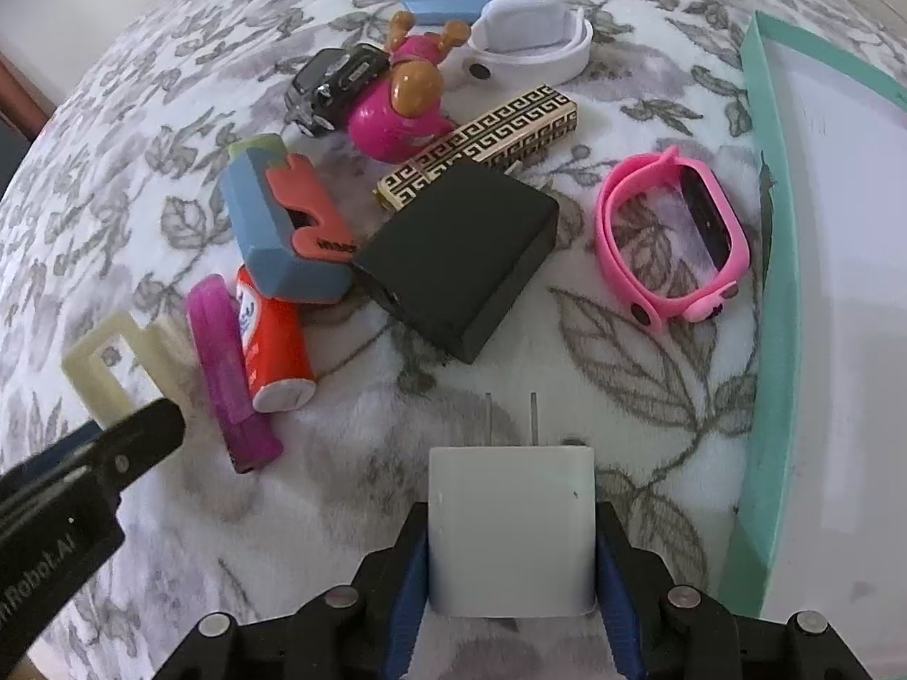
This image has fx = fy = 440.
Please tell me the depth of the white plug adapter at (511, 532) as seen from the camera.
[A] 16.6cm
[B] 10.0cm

B

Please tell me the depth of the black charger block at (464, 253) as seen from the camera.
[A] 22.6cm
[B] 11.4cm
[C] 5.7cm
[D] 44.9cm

B

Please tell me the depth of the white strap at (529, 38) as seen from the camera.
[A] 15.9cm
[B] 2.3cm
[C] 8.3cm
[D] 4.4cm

A

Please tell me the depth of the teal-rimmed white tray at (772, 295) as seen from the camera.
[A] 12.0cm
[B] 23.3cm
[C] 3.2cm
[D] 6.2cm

A

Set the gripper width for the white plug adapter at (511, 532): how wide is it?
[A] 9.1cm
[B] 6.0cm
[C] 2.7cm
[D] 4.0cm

D

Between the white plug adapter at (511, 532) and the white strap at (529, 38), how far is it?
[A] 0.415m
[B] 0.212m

B

